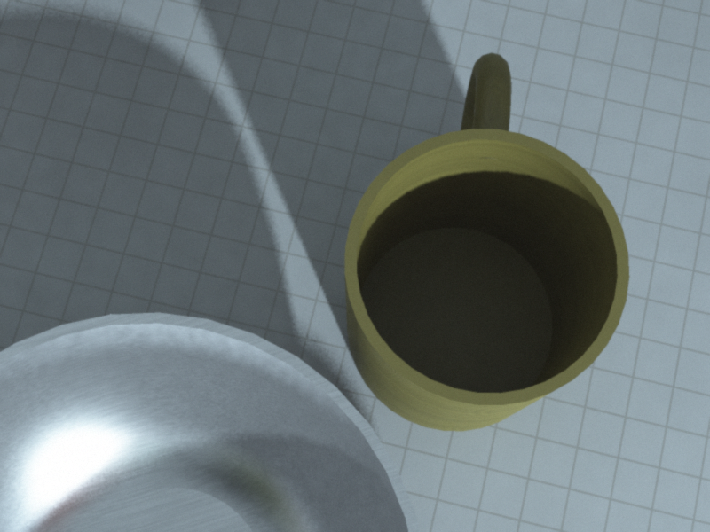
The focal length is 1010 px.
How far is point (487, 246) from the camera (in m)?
0.34
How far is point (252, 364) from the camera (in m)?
0.29
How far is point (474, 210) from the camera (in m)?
0.32
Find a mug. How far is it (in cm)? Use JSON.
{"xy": [481, 269], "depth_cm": 34.2}
